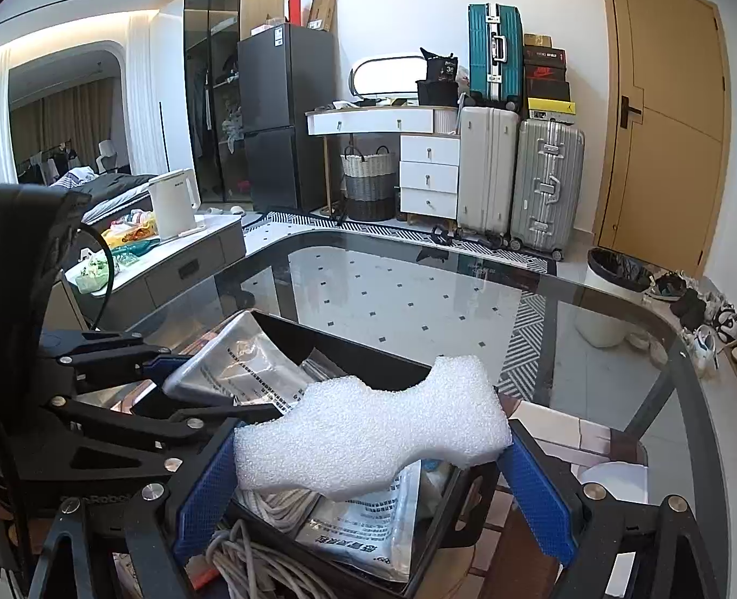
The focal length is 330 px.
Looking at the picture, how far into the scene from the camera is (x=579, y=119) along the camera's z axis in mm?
1506

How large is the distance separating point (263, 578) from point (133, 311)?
88.9 cm

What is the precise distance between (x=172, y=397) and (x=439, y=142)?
181.1 cm

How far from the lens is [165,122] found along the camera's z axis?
251.6 centimetres

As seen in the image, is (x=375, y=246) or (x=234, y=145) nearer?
(x=375, y=246)

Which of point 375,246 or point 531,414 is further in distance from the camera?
point 375,246

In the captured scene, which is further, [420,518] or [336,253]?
[336,253]

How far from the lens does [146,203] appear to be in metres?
1.491

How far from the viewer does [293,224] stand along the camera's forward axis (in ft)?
6.931

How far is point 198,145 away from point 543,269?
9.664ft

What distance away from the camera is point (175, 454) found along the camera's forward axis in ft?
0.318

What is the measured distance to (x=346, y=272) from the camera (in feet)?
1.576

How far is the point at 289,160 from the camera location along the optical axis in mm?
2092

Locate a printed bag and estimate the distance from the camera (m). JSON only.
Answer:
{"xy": [374, 523], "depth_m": 0.138}

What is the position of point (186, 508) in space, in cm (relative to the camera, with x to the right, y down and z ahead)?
(-4.4, 4.8, 5.9)

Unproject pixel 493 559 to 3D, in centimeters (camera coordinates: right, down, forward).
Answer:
(7.3, 14.7, 13.7)

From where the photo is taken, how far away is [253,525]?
0.111 metres

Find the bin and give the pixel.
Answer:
(461,523)
